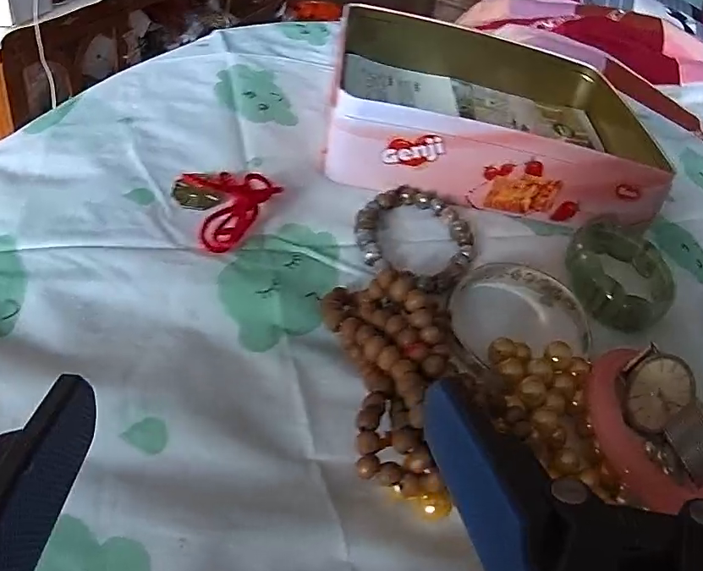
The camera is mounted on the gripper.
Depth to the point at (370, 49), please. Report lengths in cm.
35 centimeters
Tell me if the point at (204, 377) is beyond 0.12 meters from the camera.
yes
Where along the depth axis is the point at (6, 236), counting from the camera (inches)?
7 inches
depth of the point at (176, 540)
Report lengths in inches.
5 inches
